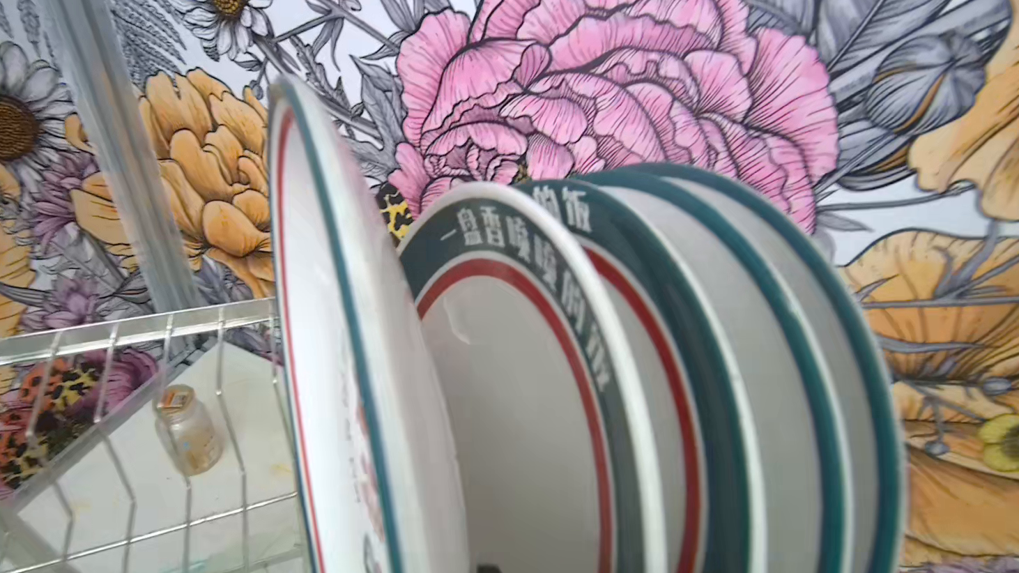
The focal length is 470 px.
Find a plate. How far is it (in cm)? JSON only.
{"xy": [380, 482], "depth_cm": 6.6}
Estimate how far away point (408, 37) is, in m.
0.36
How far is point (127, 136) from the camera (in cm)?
49.1
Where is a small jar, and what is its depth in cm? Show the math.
Pixel: (185, 424)
Edges: (166, 389), (206, 470)
Apparent span = √((206 − 166)² + (470 − 389)²) = 90 px
Physical span ≈ 9.6 cm
Distance from the camera = focal length × physical span / apparent span = 470 × 9.6 / 90 = 50.1 cm
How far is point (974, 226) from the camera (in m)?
0.29
